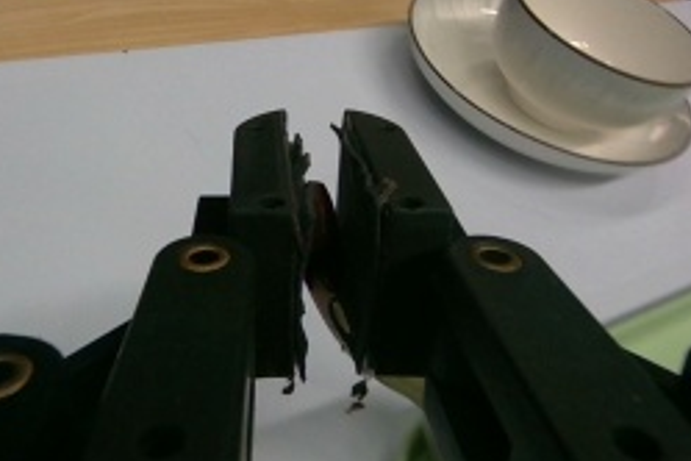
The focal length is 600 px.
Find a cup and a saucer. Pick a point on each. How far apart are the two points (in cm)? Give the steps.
Cup: at (595, 37), depth: about 37.7 cm
Saucer: at (456, 4), depth: about 42.2 cm
Gap across the image: about 7.9 cm
Depth gap = 42.2 - 37.7 = 4.5 cm
Straight-line distance = sqrt(gap across the image^2 + depth gap^2) = sqrt(7.9^2 + 4.5^2) = 9.1 cm
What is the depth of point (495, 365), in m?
0.059
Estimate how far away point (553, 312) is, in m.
0.063
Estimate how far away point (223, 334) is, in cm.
6.0
